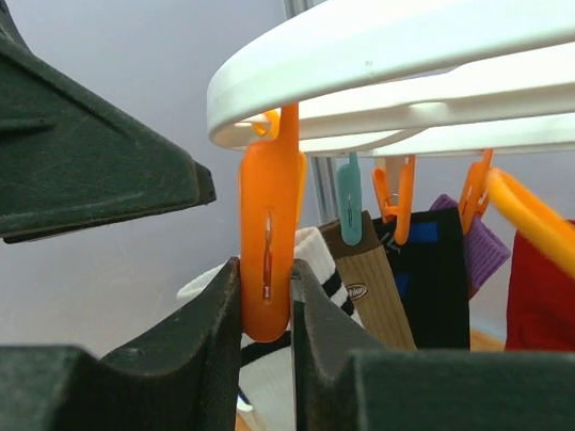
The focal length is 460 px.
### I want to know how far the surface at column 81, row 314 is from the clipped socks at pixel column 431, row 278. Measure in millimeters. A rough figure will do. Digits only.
456

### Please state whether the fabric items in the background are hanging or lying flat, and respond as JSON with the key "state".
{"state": "hanging"}

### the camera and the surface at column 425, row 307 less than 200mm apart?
no

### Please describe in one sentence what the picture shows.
The picture shows dark gripper fingers at a plastic clip on a white hanging rack, with other clips and several fabric items hanging behind it against a plain, pale background.

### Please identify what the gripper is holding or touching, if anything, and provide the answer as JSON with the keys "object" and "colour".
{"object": "clip", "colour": "orange"}

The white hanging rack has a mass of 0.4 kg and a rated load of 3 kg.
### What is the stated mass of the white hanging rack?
0.4 kg

